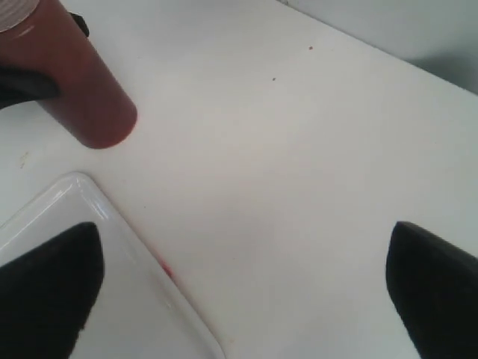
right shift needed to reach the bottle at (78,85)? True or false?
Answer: False.
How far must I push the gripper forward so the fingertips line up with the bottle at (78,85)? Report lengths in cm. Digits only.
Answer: 22.3
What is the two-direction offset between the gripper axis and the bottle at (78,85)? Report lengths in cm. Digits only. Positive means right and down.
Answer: (-13.6, -2.5)
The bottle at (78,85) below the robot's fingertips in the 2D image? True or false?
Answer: False.
